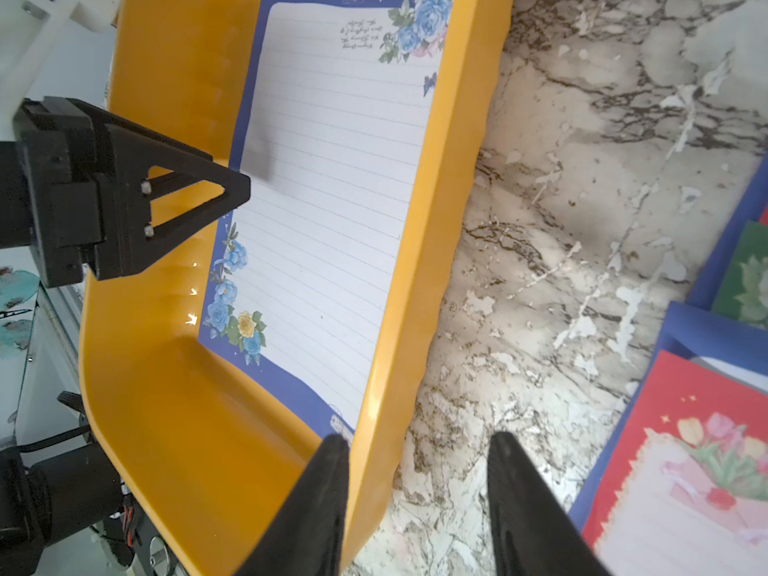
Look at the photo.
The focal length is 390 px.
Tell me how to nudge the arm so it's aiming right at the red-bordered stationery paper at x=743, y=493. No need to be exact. Right by 0.12 m, down by 0.05 m
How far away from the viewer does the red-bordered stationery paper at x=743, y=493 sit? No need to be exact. 0.13 m
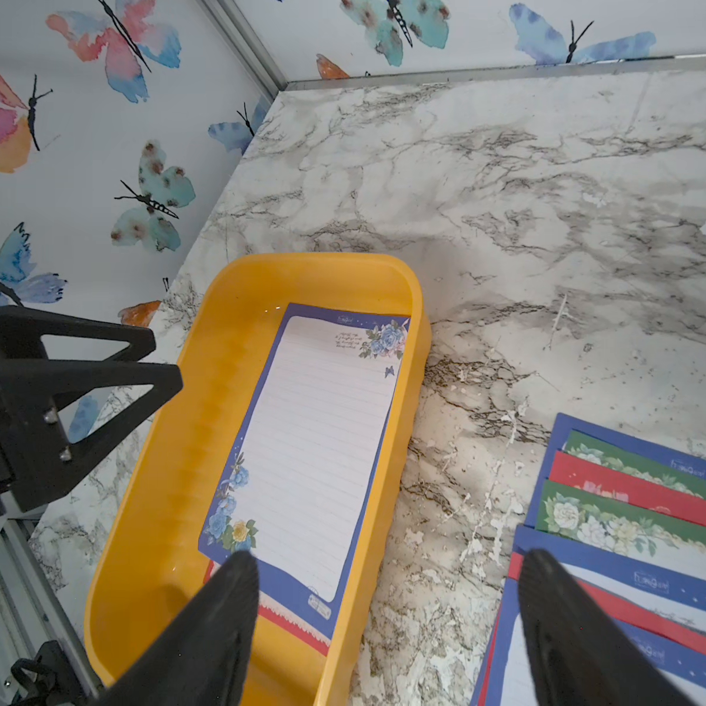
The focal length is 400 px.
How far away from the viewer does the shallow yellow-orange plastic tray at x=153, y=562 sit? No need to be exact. 0.37 m
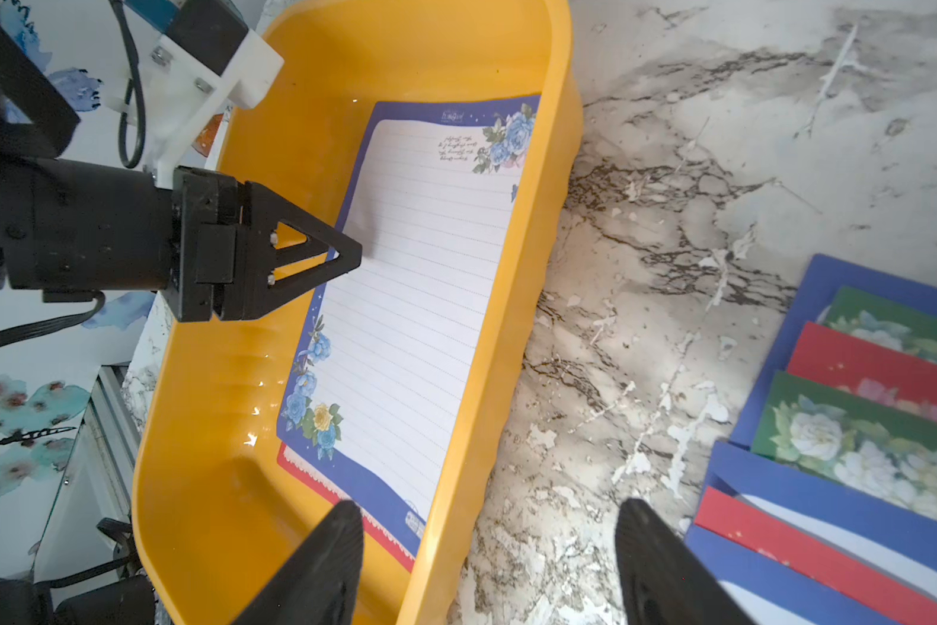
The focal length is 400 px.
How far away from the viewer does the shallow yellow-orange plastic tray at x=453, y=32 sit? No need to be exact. 0.22 m
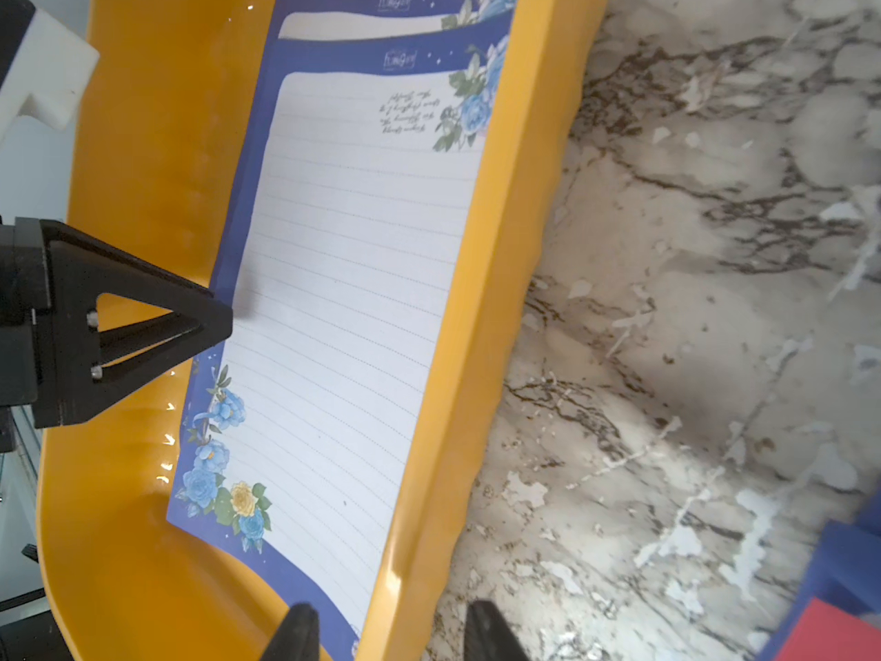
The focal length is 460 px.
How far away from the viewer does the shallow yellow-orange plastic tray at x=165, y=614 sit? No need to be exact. 0.26 m
